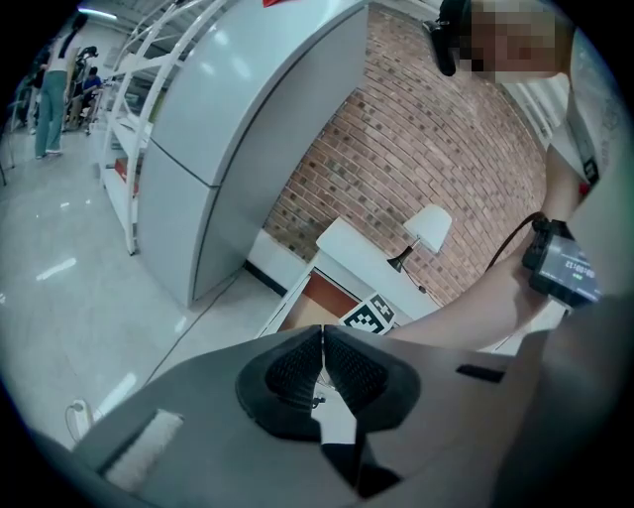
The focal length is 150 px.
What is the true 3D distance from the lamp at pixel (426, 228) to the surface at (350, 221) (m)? ~0.444 meters
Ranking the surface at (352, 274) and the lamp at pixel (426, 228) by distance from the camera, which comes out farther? the lamp at pixel (426, 228)
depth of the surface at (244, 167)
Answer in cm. ~43.7 centimeters
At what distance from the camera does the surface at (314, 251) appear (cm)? ~102.3 centimeters
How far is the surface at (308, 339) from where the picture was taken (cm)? ~8.6 centimeters
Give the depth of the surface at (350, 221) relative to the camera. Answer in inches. ~35.9 inches
